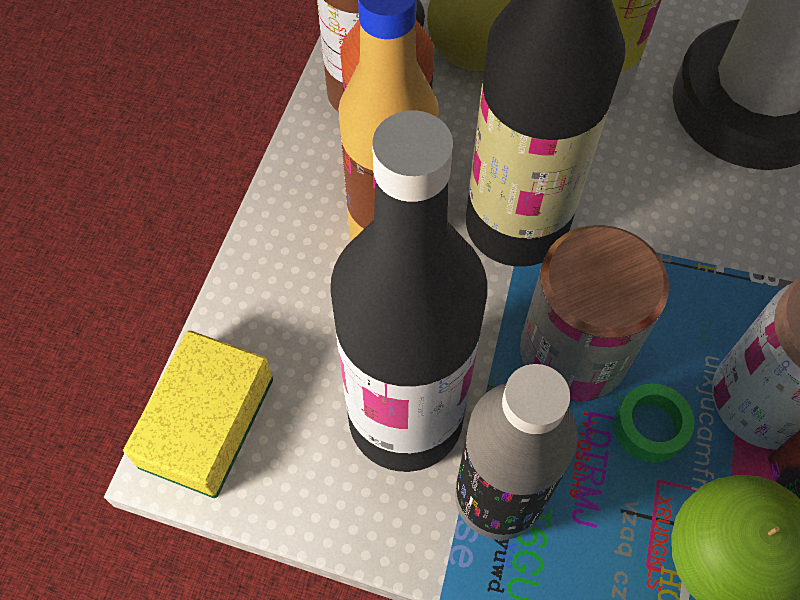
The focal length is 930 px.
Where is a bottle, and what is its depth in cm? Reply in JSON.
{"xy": [408, 304], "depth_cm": 41.0}
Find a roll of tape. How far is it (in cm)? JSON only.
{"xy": [667, 404], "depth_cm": 60.5}
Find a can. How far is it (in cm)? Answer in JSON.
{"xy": [594, 307], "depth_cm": 52.5}
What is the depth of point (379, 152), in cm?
34.3
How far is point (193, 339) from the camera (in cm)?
59.9
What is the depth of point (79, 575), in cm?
135.7
